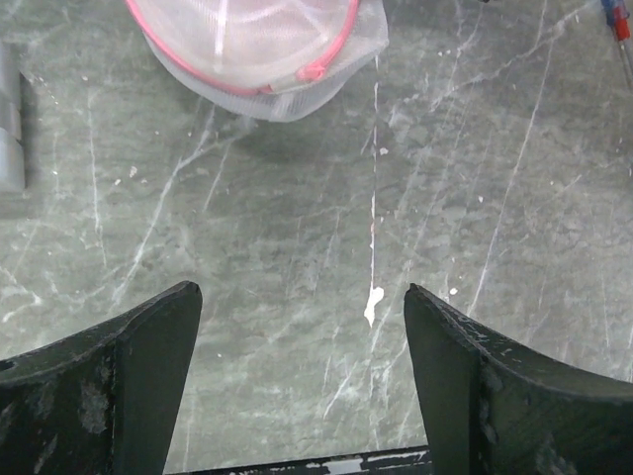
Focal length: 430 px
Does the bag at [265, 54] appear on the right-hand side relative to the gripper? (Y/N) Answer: N
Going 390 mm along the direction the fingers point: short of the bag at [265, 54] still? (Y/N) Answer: N
